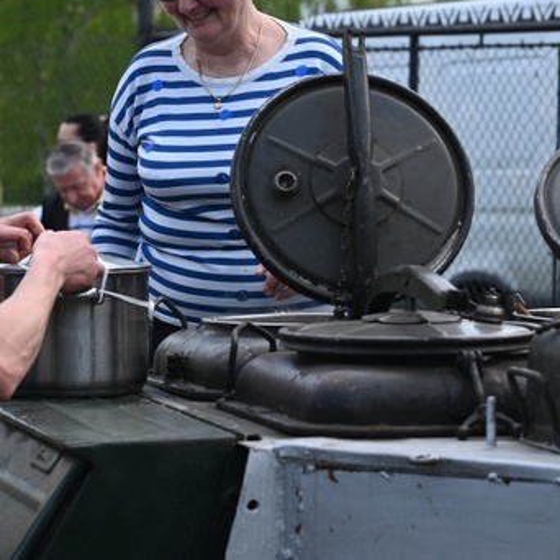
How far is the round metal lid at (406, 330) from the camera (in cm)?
279.3
